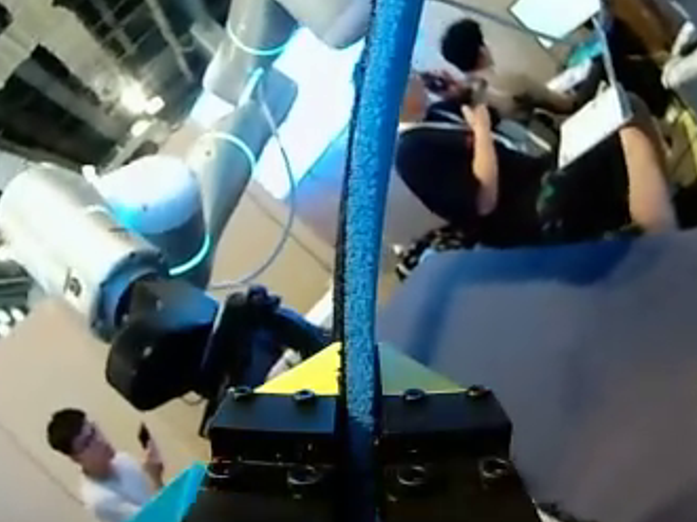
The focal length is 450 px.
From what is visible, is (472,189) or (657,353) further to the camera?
(472,189)

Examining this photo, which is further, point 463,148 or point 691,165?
point 691,165

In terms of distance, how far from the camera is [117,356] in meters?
0.250

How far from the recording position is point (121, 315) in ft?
1.044

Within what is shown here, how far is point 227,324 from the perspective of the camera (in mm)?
301

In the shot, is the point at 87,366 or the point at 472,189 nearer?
the point at 472,189

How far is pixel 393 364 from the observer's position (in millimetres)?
101

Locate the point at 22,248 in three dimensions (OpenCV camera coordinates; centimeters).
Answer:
(-29.8, 0.4, 33.2)

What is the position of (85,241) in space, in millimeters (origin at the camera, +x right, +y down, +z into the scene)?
(-212, -6, 318)

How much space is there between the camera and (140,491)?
151.6cm

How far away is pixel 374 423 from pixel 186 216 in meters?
0.397

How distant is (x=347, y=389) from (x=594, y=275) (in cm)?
48.1

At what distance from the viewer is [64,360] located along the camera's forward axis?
235.0 cm

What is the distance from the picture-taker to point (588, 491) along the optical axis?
0.279 metres

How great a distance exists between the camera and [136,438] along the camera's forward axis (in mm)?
2384

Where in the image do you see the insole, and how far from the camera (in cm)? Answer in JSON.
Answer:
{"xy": [377, 123], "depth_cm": 8.0}

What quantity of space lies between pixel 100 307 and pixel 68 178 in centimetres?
15.4

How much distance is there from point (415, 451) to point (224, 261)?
7.955ft
